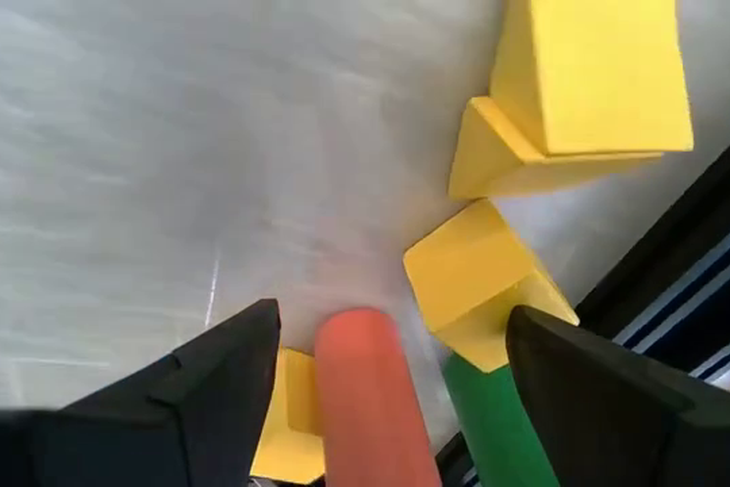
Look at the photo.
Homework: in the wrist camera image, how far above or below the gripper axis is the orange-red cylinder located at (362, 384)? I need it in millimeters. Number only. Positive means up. -18
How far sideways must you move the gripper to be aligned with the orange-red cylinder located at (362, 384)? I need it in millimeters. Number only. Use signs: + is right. -9
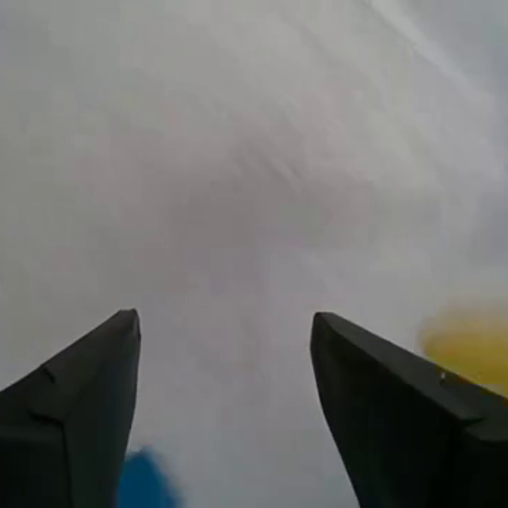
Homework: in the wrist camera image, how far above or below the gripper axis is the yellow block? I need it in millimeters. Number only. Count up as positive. -57
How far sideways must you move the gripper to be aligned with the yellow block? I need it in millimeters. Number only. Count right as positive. 129
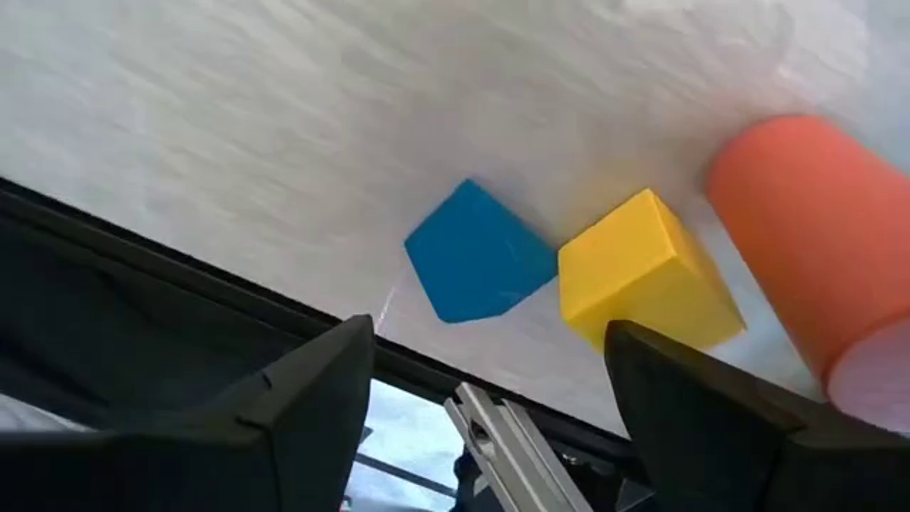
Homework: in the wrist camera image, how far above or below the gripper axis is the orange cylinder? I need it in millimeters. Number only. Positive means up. 32
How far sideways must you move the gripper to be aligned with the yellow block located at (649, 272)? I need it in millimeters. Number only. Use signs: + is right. 28
